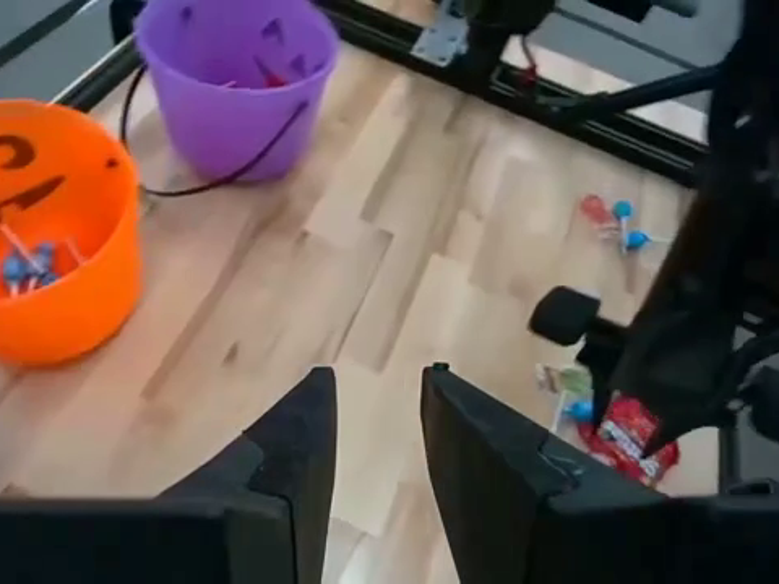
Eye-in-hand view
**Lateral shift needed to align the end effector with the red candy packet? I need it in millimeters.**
238 millimetres right.

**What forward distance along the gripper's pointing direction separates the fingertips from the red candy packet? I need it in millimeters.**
Roughly 293 millimetres.

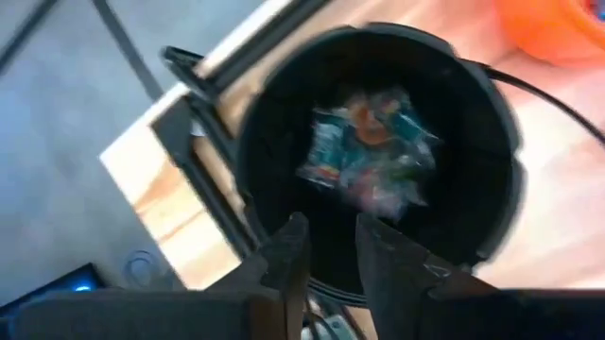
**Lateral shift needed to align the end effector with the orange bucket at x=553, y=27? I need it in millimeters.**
136 millimetres right.

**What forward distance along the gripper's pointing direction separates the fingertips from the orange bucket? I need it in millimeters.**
Roughly 101 millimetres.

